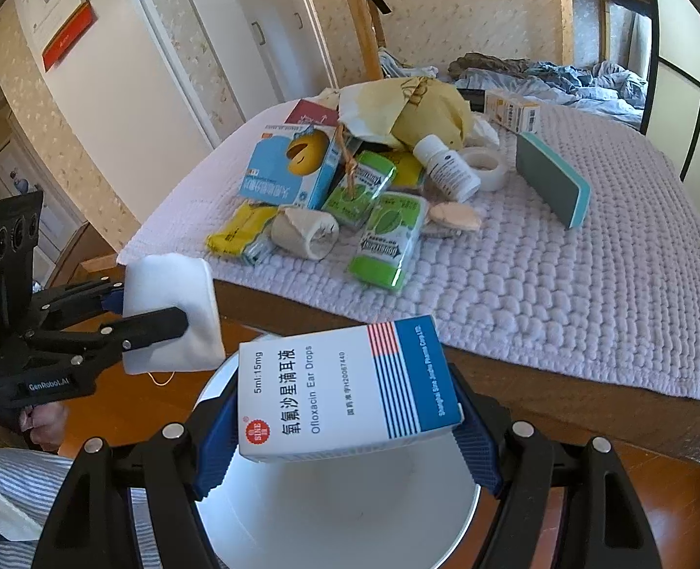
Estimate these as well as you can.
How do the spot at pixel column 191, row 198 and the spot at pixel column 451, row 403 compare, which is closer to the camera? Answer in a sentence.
The spot at pixel column 451, row 403 is the nearer one.
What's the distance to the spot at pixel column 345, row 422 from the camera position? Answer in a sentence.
Its depth is about 82 mm.
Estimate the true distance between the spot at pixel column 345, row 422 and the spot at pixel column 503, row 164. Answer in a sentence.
The distance is about 261 mm.
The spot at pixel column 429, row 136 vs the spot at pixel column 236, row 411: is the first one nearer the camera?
No.
